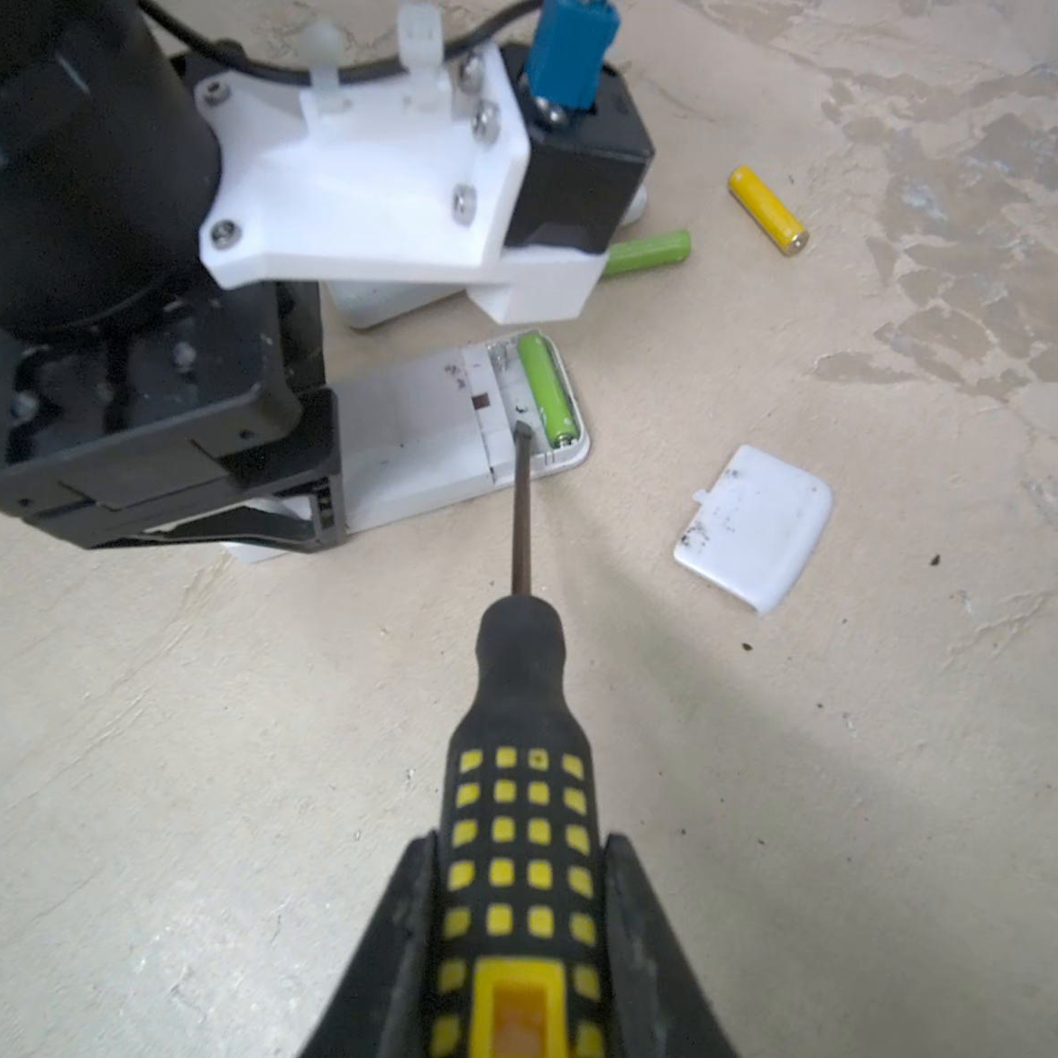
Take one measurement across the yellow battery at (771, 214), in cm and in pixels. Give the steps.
Real size ≈ 4.4 cm
Edge pixels: (734, 170), (801, 249)
Apparent size = √((801 − 734)² + (249 − 170)²) = 104 px
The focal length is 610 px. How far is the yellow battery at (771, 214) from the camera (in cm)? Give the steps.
Depth = focal length × real size / apparent size = 610 × 4.4 / 104 = 25.8 cm
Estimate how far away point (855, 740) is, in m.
0.174
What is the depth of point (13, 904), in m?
0.177
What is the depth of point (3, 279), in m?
0.102
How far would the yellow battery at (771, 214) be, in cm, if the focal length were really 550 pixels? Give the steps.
Depth = focal length × real size / apparent size = 550 × 4.4 / 104 = 23.3 cm
